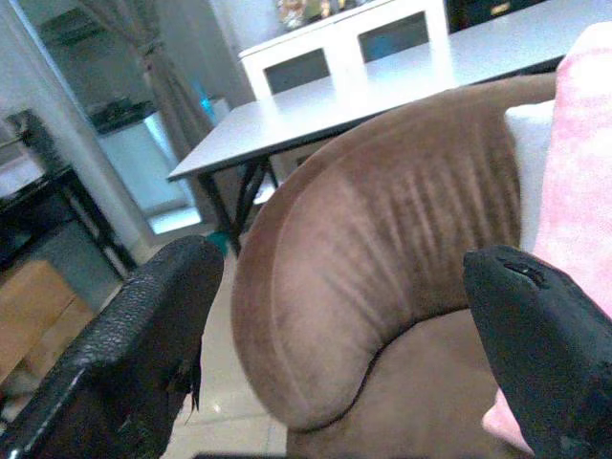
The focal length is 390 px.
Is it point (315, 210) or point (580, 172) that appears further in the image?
point (315, 210)

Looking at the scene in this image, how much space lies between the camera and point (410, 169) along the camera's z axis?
683 millimetres

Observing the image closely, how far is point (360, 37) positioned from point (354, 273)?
3.218 ft

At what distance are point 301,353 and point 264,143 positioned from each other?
49.8 centimetres

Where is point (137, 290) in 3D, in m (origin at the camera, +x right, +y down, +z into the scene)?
(-0.030, 0.011, 0.067)

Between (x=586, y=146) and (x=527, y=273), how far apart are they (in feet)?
1.06

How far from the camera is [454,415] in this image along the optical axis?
0.56m

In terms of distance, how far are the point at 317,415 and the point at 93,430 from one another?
59.2 centimetres

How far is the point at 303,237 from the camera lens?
2.079ft

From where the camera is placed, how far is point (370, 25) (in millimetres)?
1298

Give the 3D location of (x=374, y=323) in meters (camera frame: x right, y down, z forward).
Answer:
(0.108, 0.166, 0.684)

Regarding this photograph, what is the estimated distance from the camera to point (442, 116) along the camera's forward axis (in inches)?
27.25

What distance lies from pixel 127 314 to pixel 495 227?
698 millimetres

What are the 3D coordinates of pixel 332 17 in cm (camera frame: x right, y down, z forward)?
(6.6, -70.3, 129.9)

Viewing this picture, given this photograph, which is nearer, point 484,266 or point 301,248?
point 484,266

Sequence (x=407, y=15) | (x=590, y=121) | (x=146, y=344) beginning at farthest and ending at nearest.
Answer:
(x=407, y=15), (x=590, y=121), (x=146, y=344)

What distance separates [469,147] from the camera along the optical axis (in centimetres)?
66.9

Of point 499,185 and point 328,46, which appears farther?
point 328,46

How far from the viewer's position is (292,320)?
57.4cm

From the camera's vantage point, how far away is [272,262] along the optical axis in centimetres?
60.6

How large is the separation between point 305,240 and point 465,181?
11.55 inches

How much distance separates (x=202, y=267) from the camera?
8.6 cm

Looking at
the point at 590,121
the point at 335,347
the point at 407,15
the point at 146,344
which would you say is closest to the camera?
the point at 146,344
